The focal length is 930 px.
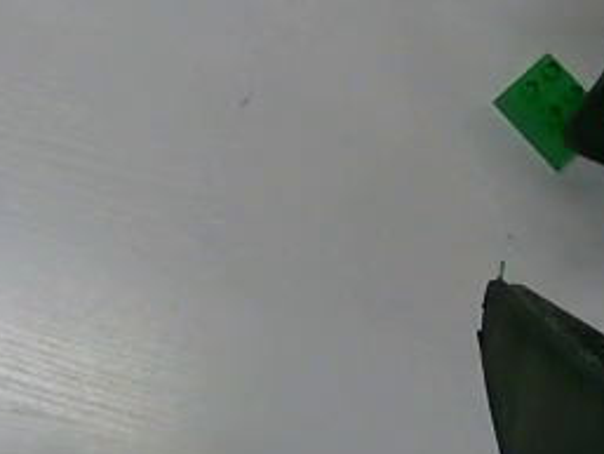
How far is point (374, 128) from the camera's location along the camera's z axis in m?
0.444

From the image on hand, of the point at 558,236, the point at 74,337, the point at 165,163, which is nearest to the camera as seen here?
the point at 74,337

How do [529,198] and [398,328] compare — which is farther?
[529,198]

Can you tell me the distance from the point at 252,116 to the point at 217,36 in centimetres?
4.3

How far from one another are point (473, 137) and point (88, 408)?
22.1 centimetres

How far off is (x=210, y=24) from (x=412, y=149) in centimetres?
11.4

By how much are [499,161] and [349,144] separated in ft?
0.247

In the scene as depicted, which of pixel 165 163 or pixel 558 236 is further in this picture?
pixel 558 236

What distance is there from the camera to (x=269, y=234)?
0.422 m

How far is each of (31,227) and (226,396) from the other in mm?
113

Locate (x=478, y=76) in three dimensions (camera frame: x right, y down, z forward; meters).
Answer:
(0.088, -0.075, 0.462)

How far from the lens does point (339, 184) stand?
434mm

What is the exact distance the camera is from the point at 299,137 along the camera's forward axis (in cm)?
43.5

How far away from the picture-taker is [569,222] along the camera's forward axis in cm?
45.3

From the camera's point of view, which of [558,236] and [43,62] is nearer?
[43,62]

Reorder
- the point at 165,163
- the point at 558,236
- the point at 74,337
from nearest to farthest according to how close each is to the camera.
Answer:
the point at 74,337 < the point at 165,163 < the point at 558,236

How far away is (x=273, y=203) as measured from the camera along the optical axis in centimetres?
42.5

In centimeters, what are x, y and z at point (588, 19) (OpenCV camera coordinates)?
(14.9, -10.8, 48.3)

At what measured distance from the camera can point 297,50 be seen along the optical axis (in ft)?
1.462

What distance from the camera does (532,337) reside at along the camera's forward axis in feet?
0.401

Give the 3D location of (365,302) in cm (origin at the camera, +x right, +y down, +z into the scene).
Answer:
(2.8, 3.4, 42.3)

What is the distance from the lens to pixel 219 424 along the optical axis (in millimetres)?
398
